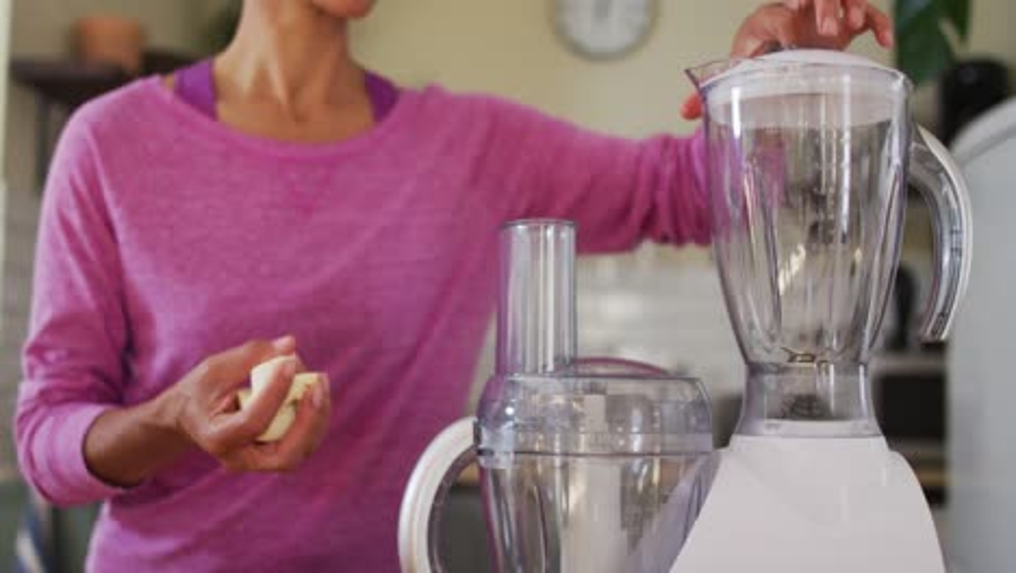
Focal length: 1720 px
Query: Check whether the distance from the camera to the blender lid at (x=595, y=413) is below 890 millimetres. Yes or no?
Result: No.
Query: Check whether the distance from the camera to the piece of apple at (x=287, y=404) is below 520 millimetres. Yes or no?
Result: No.
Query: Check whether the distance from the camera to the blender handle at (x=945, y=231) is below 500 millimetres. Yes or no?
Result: No.
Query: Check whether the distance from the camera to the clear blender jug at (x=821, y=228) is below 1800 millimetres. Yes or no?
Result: Yes.
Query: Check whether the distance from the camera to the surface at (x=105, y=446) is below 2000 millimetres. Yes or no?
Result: Yes.
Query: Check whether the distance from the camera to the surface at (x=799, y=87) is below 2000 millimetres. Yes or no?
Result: Yes.
